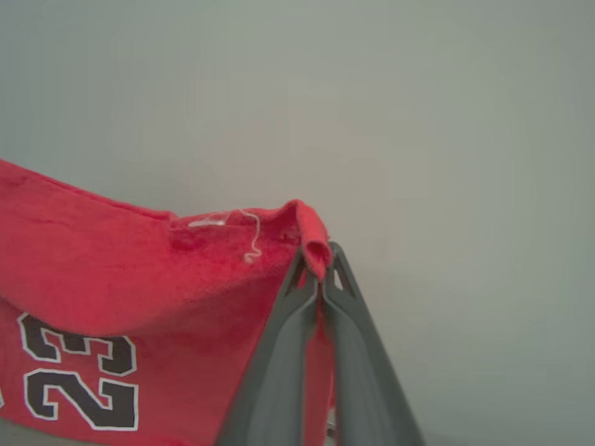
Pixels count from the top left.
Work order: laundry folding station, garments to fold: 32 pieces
From the camera's point of view, how much farther is pixel (244,76) than the garment @ (67,273)? Give it in inches. A rough figure will do. Answer in JSON. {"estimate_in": 3}
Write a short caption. Gripper holding up a red numbered jersey
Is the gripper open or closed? The gripper is closed, pinching some fabric.
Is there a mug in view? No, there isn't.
Could you work out the distance between pixel (318,191) and the garment @ (67,273)? Give it in inches. A rough figure will do. Answer in JSON. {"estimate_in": 8}
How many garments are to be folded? 32 pieces
